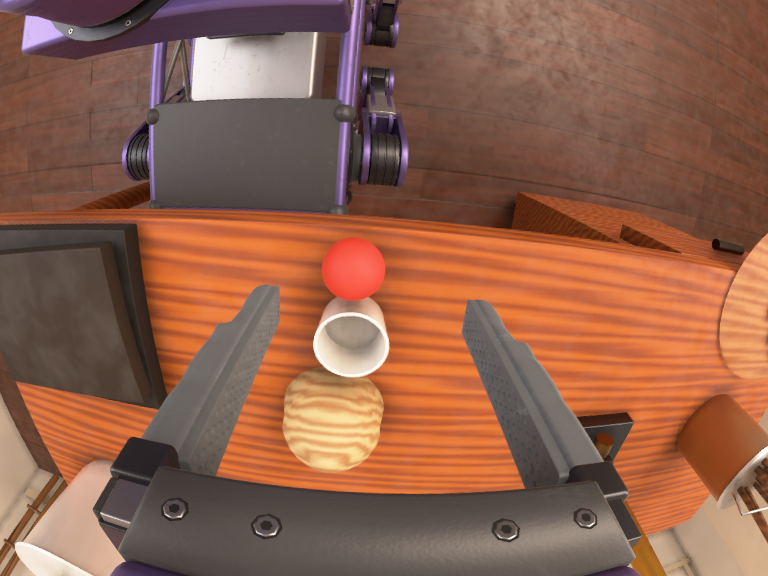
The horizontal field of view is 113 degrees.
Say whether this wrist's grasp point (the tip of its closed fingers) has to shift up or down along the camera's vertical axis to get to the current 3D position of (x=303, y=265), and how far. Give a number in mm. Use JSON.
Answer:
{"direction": "up", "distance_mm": 32}

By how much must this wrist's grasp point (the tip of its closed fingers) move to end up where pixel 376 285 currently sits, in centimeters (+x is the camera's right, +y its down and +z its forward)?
(-0.2, -1.2, 16.3)

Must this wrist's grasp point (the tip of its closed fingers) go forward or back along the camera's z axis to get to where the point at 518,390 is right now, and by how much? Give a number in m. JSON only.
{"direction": "back", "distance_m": 0.062}

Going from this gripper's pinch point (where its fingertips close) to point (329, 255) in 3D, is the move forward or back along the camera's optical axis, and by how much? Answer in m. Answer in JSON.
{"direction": "forward", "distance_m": 0.158}

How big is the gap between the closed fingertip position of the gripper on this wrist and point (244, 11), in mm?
208

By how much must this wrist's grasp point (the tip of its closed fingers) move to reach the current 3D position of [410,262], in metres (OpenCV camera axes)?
(0.031, -0.035, 0.215)

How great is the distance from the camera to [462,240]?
375 millimetres

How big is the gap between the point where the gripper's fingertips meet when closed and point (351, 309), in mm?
185

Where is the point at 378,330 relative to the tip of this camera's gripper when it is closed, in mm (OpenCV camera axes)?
(-1, 34, 233)

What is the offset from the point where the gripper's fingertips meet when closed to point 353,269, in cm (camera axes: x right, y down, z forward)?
(-2.0, -2.5, 14.8)

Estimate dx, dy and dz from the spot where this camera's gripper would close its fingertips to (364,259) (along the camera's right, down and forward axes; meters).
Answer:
(-0.011, -0.033, 0.151)

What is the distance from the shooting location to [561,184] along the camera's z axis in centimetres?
110.2

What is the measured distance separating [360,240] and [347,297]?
5.0cm

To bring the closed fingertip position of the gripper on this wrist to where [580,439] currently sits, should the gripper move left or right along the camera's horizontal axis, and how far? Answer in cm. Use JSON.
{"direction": "right", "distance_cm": 5.5}

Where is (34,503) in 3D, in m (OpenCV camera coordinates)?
(-1.966, 1.212, 1.318)

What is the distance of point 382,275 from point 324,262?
51 millimetres

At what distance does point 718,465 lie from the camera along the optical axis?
408 millimetres

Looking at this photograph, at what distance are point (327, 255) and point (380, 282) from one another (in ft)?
0.167

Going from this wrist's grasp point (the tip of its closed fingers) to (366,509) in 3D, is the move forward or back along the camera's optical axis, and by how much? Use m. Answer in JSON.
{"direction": "back", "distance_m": 0.113}

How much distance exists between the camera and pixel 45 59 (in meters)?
0.834
